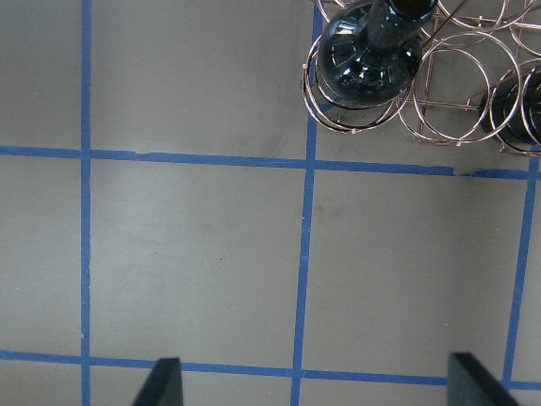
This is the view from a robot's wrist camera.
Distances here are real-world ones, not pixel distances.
**Question:** Any idea how far pixel (435,286) is from pixel (450,397)? Roughly is fine.
**Answer:** It comes to 36 cm.

**Question:** How far is pixel (321,223) from where the picture was taken? Roughly is fine.
**Answer:** It's about 48 cm away.

**Question:** Give me the depth of pixel (33,194). Roughly is fine.
**Answer:** Estimated at 49 cm.

**Question:** distance pixel (321,223) and pixel (308,85)
Roughly is fine.
**Answer:** Straight line: 15 cm.

**Question:** Estimate depth: pixel (84,397). Roughly is fine.
**Answer:** About 52 cm.

**Question:** What's the distance from my viewpoint to pixel (450,397)? Roughly is fine.
**Answer:** Roughly 14 cm.

